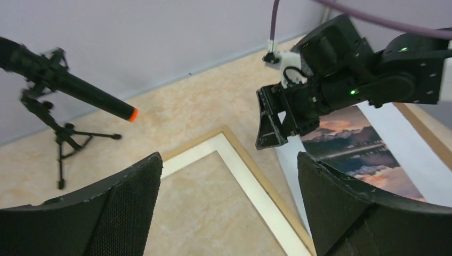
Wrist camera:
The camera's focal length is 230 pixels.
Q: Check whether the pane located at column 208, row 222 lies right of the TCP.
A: no
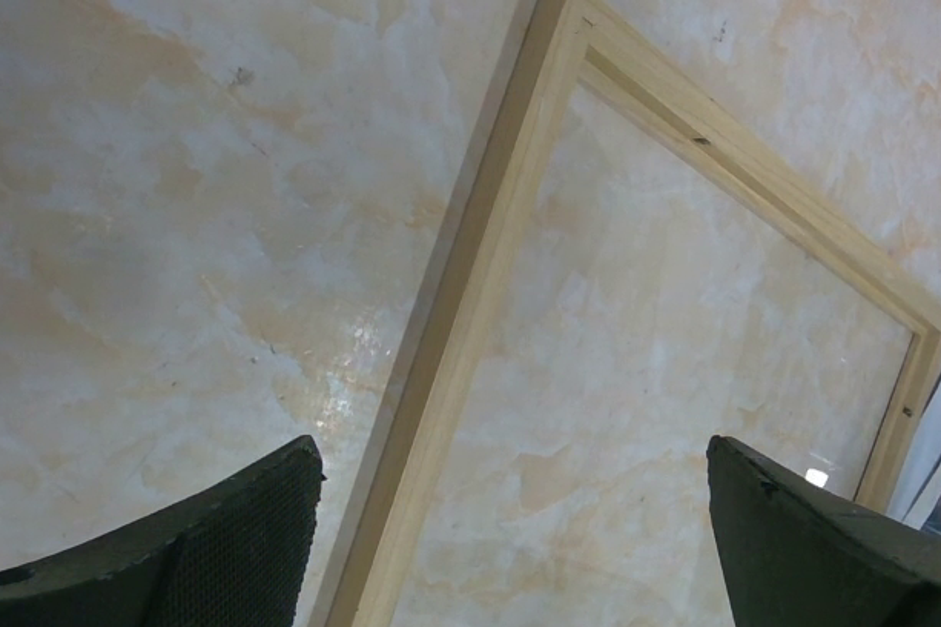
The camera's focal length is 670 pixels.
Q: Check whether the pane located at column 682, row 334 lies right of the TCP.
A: yes
